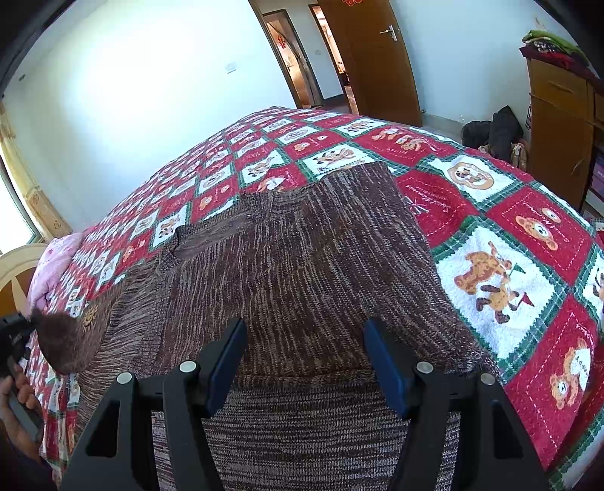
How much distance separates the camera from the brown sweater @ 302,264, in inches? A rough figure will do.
6 in
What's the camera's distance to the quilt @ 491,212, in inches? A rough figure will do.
5 in
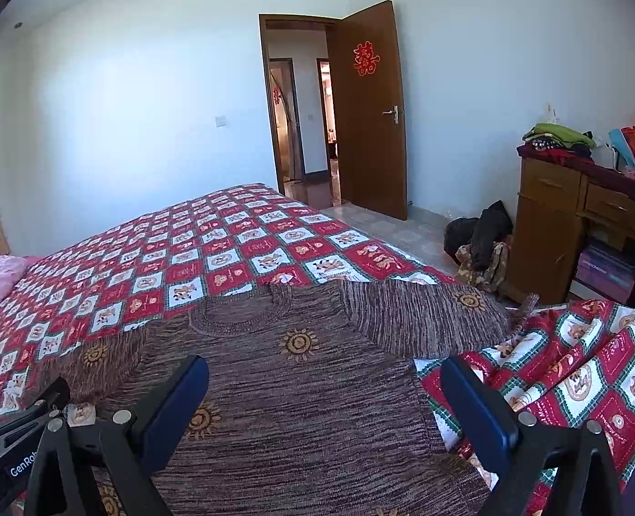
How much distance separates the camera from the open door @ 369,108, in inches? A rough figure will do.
87 in
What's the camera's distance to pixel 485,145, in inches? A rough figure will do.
59 in
